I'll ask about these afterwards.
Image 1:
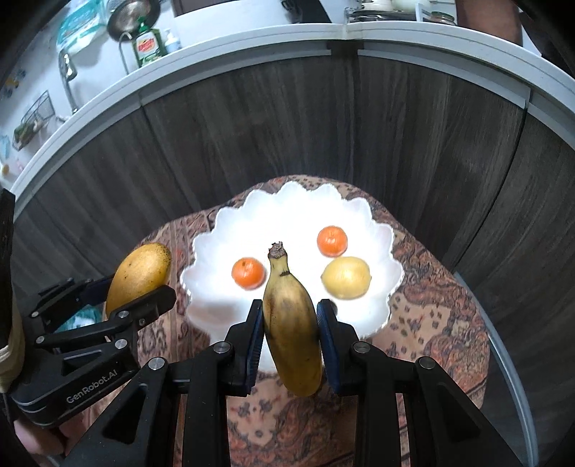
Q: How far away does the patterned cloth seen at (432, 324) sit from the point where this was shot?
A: ~243mm
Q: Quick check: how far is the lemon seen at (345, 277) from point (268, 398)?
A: ~179mm
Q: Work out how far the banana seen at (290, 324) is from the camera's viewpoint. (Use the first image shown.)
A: ~99mm
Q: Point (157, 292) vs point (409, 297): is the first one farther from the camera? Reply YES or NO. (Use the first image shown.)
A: NO
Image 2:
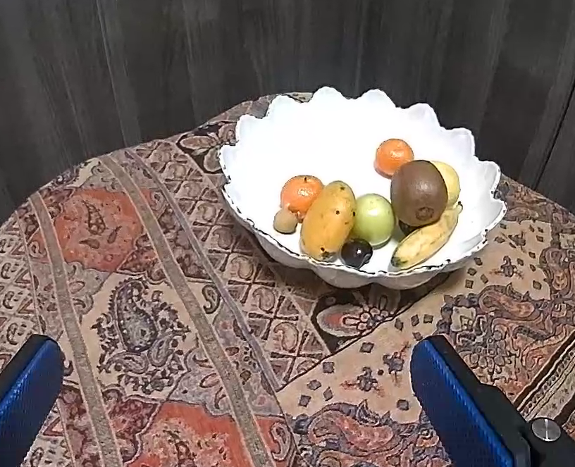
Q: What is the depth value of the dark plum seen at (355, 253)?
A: ~383mm
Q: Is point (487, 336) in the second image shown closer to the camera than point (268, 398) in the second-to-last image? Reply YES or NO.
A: NO
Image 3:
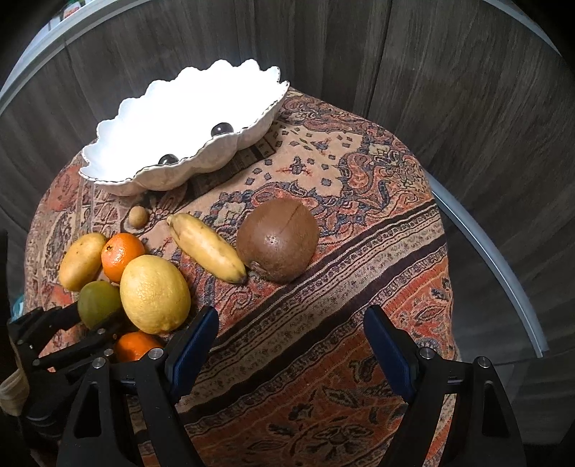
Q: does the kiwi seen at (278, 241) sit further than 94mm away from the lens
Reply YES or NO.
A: YES
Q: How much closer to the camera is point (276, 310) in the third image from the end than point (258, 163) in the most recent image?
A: 131mm
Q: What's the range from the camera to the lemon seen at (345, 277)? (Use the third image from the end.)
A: ~256mm
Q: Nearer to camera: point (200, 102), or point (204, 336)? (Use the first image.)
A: Point (204, 336)
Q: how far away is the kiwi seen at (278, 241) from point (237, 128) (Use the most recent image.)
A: ~199mm
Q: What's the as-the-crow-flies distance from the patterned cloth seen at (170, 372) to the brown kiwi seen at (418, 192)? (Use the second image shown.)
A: ~256mm
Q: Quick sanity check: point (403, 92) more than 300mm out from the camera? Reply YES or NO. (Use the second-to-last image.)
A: YES
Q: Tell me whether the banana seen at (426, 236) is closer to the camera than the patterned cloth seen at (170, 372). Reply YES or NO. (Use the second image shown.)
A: NO
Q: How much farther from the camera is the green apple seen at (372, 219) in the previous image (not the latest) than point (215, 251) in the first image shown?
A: 66mm
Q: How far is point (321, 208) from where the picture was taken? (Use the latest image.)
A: ~205mm
